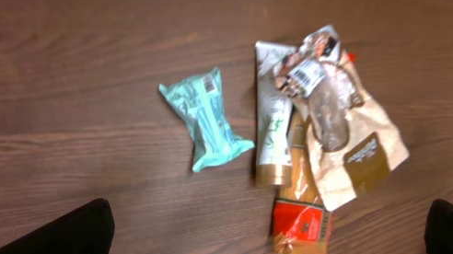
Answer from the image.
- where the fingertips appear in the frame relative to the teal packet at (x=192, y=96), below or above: below
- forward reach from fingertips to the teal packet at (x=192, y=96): 27.7 centimetres
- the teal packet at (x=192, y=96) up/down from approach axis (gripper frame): 7.8 centimetres down
